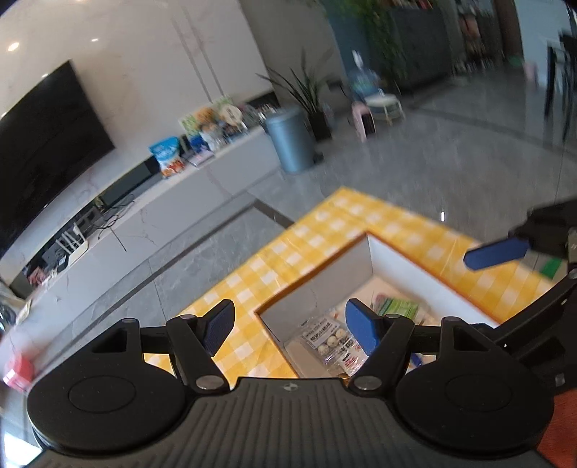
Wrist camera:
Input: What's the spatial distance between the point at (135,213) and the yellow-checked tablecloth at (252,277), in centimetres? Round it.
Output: 120
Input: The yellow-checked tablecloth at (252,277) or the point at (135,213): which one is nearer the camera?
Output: yellow-checked tablecloth at (252,277)
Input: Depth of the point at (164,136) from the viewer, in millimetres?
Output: 1512
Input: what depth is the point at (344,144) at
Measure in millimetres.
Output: 1757
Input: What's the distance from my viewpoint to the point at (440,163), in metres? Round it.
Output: 1.28
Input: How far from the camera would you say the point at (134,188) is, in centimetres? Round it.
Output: 155
